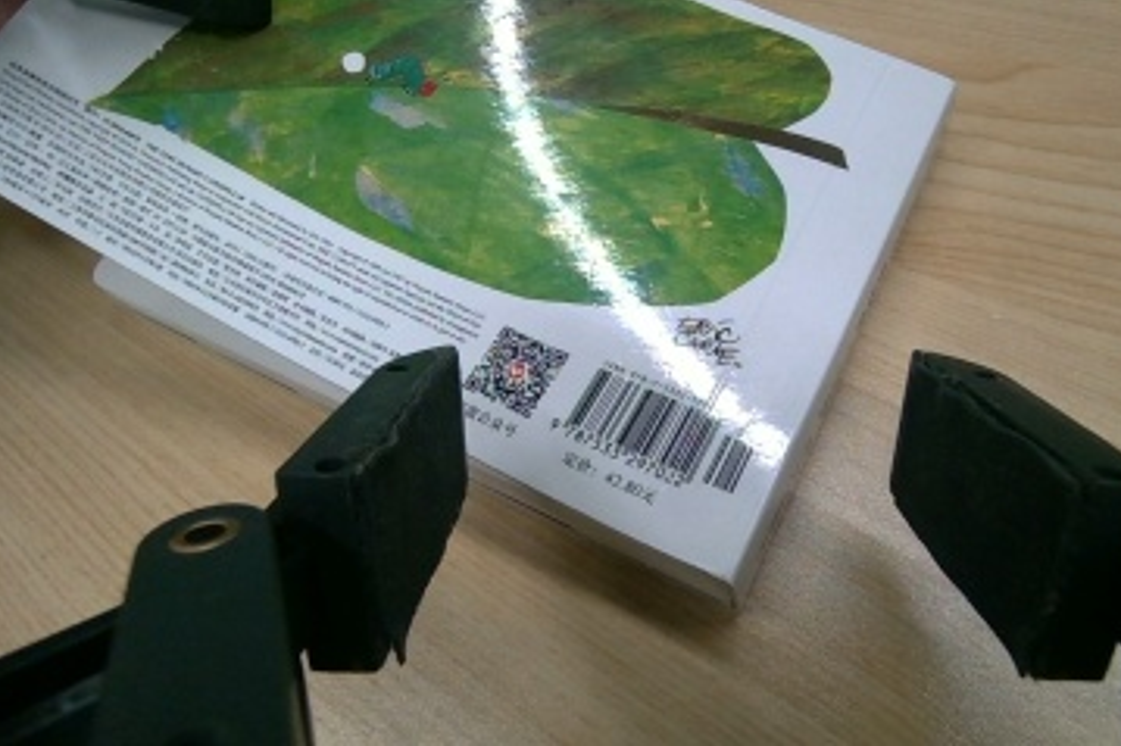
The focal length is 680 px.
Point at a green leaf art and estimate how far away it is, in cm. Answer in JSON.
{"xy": [519, 132], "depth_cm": 14.3}
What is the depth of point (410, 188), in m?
0.137
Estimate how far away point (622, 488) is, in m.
0.109
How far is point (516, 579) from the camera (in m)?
0.119
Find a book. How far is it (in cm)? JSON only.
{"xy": [582, 188], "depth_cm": 13.4}
